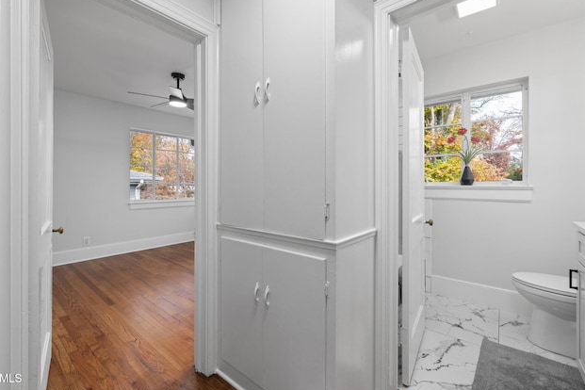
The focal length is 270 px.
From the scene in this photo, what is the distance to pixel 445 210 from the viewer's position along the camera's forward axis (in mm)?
2819

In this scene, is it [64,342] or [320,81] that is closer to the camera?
[320,81]

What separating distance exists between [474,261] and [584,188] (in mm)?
1012

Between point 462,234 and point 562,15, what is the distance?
6.37 ft

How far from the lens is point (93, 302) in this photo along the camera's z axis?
2684 mm

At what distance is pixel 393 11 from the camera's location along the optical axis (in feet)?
4.49

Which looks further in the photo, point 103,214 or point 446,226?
point 103,214

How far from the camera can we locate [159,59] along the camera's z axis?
121 inches

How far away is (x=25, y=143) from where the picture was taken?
2.95 ft

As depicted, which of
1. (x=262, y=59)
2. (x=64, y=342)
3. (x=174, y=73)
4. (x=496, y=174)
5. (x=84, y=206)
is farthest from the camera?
(x=84, y=206)

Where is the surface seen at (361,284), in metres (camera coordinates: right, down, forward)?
(0.34, 0.43, 1.33)

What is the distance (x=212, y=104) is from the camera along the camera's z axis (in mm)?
1635

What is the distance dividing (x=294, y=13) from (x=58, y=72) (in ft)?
12.0

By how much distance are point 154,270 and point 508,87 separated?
14.9 feet

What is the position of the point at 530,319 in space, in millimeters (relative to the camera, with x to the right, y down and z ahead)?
(1861, 975, 2125)

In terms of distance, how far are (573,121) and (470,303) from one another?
178 cm

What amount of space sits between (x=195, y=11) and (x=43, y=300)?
1791 mm

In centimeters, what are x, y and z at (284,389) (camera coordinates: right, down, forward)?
(-4, 93, 130)

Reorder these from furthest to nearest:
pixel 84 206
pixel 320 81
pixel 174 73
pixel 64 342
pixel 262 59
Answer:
pixel 84 206 > pixel 174 73 > pixel 64 342 > pixel 262 59 > pixel 320 81

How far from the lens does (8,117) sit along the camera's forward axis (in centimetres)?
84

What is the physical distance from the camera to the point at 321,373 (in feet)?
3.81

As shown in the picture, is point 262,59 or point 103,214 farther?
point 103,214

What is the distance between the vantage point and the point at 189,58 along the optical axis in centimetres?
307
